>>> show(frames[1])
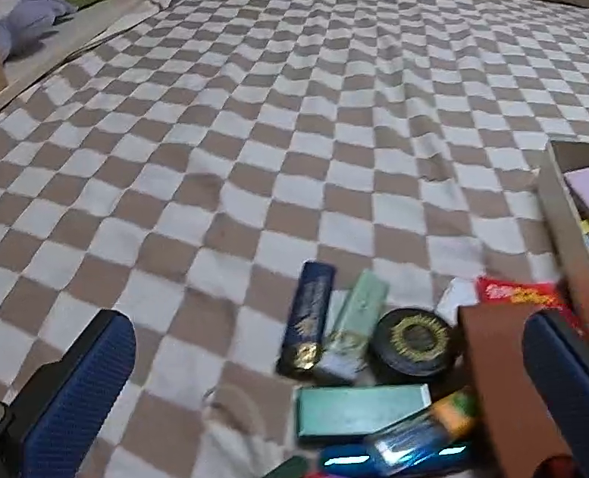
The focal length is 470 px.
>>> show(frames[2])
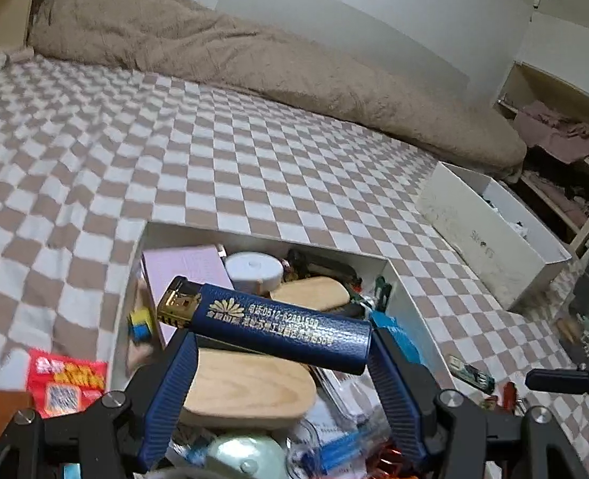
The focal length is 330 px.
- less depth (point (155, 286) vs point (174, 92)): Point (155, 286).
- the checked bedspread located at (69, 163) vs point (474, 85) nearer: The checked bedspread located at (69, 163).
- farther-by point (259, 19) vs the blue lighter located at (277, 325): 892 millimeters.
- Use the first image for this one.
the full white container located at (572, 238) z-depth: 276 millimeters.
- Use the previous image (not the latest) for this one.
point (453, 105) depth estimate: 493 millimeters.
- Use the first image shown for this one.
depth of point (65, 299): 273 millimeters.
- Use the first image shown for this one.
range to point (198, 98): 482 millimeters.
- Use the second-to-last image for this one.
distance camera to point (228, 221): 335 millimeters.
